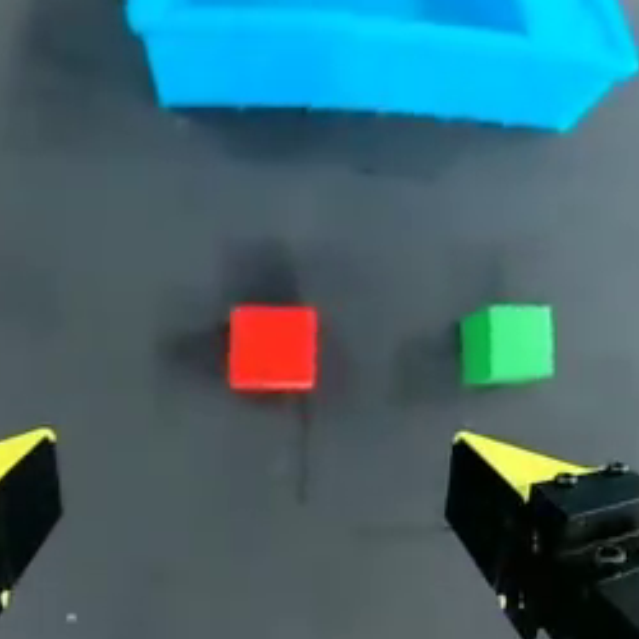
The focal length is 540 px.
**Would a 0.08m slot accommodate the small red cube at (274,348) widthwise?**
Yes

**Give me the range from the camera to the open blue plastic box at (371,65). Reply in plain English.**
That's 0.221m.

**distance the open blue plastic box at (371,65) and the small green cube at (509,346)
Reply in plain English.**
Just about 0.131m.

